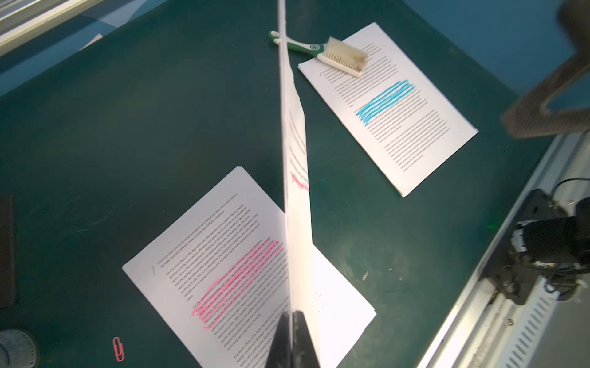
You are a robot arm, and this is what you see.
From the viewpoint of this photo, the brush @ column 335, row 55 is 38.0 cm away.
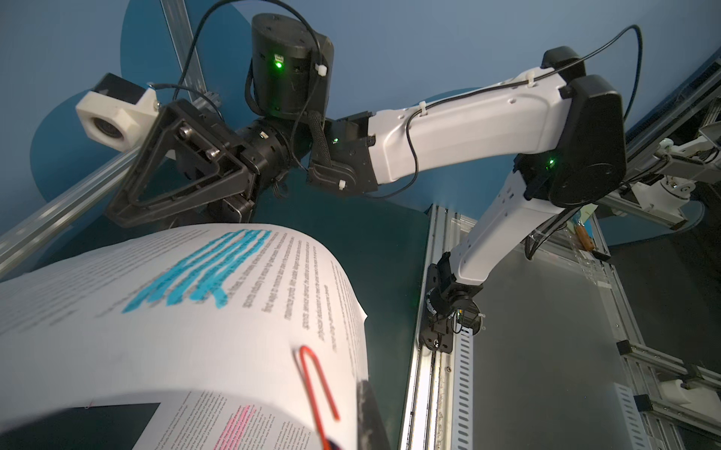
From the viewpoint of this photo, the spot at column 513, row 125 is 24.3 cm away.
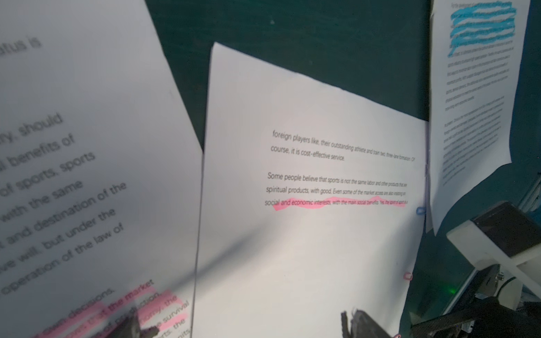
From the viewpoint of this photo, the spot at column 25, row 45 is 6.0 cm away.
